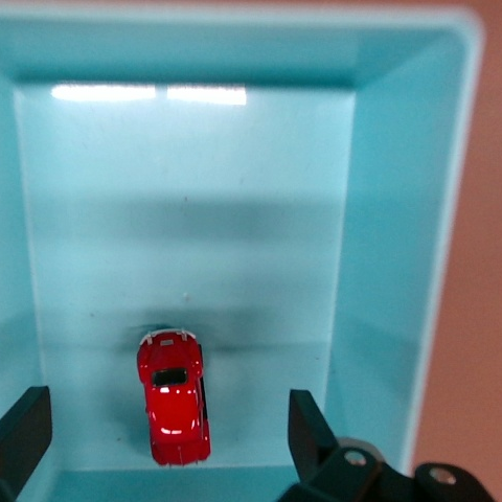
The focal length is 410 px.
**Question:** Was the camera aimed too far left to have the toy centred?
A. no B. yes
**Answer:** A.

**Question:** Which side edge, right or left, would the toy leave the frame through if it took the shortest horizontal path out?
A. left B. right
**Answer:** A.

